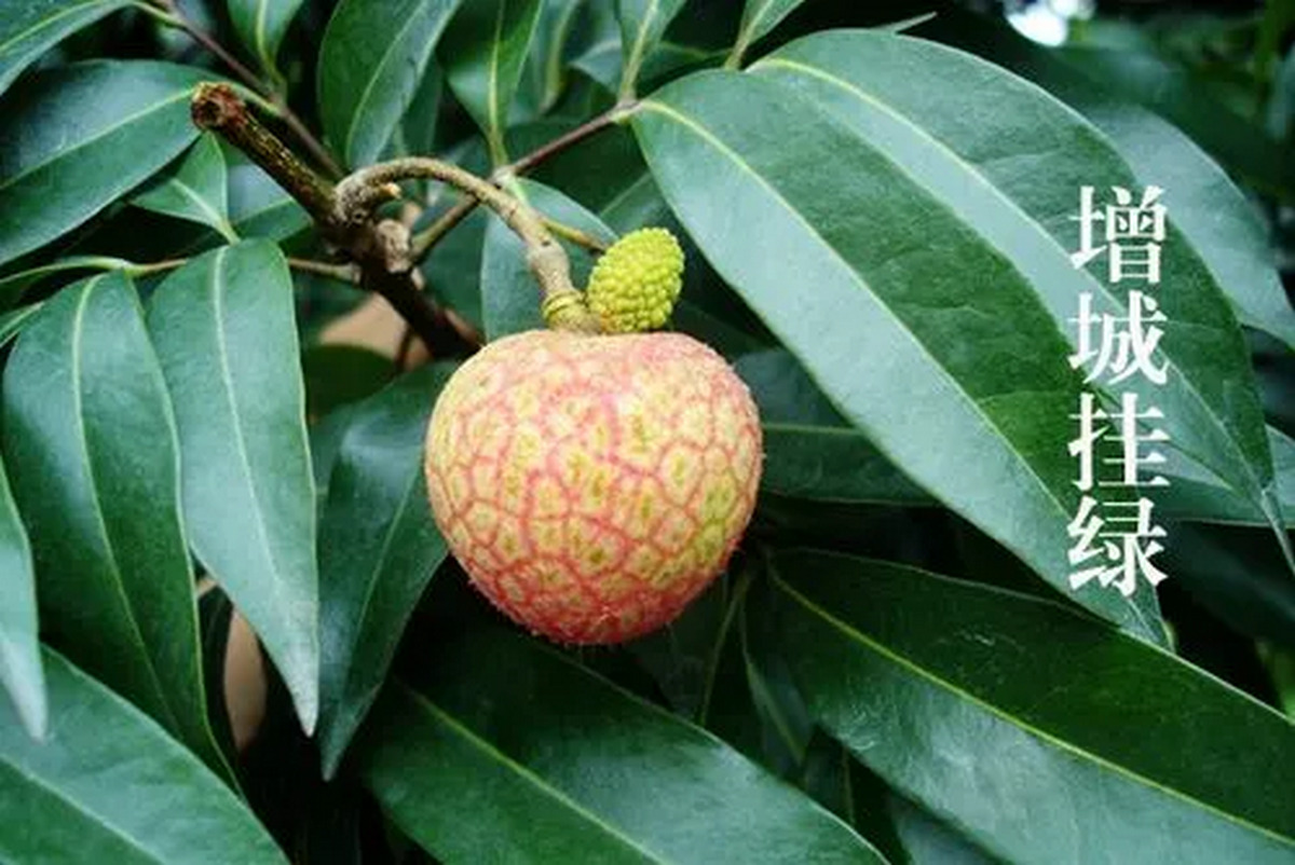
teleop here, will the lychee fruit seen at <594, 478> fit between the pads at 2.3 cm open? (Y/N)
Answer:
N
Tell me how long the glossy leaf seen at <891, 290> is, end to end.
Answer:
7.2 cm
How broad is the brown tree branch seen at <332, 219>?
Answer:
0.6 cm
